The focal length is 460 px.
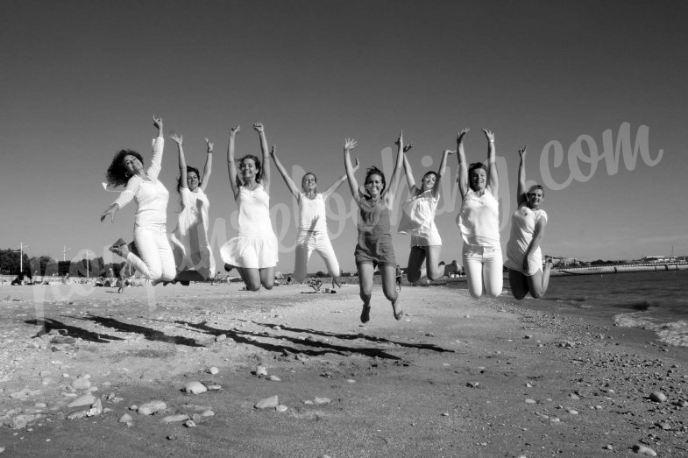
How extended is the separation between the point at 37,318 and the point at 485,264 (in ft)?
37.8

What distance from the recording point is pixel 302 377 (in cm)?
797

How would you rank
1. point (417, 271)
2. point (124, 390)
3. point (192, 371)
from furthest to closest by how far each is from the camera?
1. point (417, 271)
2. point (192, 371)
3. point (124, 390)

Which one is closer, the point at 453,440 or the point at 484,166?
the point at 453,440

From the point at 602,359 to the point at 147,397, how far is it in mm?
9212

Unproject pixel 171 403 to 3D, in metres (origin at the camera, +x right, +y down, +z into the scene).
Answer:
(-2.32, 2.35, 6.23)

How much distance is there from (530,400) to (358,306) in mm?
13251

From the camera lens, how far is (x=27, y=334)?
10.1m

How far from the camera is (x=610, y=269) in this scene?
76812mm

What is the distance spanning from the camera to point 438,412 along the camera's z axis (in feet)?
21.3

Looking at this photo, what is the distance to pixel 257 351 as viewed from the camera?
9781 millimetres

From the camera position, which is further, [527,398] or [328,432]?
[527,398]

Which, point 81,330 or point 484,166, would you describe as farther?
point 81,330

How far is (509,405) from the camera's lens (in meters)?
6.93

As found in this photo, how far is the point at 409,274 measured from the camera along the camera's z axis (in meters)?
9.98

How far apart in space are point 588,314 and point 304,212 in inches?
675

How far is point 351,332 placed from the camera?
12.6 meters

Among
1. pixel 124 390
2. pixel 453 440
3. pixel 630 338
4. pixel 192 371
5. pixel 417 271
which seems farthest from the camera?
pixel 630 338

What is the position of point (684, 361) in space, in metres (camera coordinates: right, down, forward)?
(7.81, 3.03, 10.62)

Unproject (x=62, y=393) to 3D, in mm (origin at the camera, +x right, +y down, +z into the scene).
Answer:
(-3863, 2263, 6367)

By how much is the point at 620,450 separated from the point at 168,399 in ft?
19.0

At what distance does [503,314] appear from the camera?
1945 centimetres

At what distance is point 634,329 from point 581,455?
12668 mm
